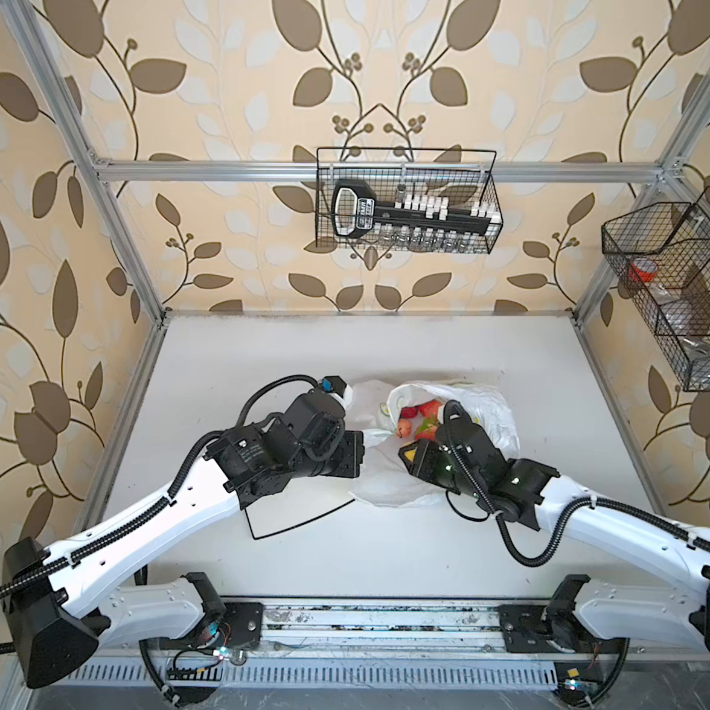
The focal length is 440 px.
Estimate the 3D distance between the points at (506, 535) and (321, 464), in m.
0.252
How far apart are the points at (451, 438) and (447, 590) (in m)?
0.366
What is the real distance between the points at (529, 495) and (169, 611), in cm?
48.9
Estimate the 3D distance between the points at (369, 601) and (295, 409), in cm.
44.5
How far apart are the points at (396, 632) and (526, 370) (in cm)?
67.1
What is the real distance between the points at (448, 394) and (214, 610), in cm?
48.9
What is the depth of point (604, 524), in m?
0.503
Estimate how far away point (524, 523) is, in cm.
59.1
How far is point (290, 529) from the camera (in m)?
0.849
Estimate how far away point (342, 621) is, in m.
0.764
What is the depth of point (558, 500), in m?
0.544
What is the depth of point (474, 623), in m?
0.764
